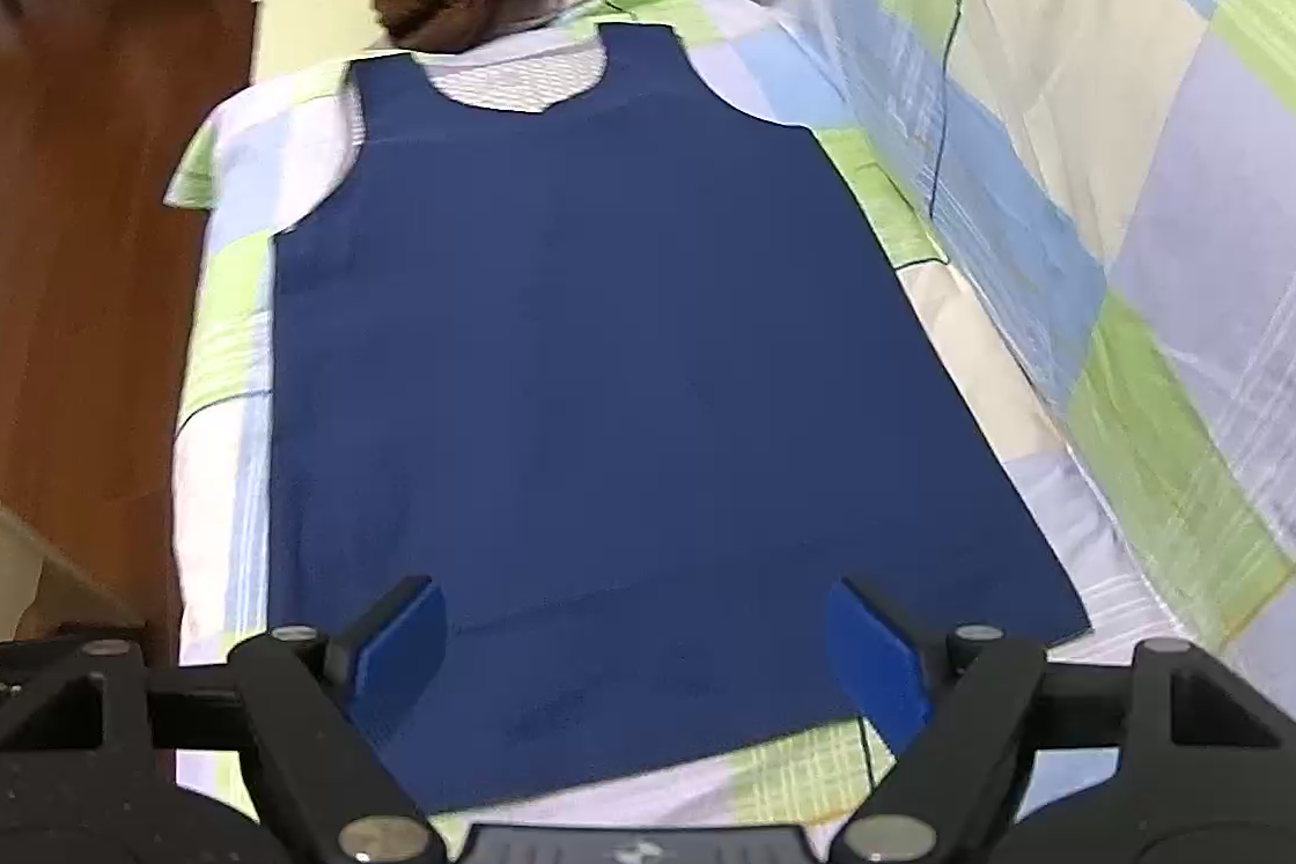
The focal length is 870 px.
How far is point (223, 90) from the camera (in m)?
1.695
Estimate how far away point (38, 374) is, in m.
1.264
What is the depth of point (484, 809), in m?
0.402
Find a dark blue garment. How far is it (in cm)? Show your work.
Pixel: (603, 362)
Edge pixels: (270, 481), (909, 305)
Size in pixels = sqrt((909 - 270)^2 + (481 - 305)^2) = 663 px
Actual size: about 43.1 cm
Depth = focal length * actual size / size in pixels = 870 * 43.1 / 663 = 56.6 cm
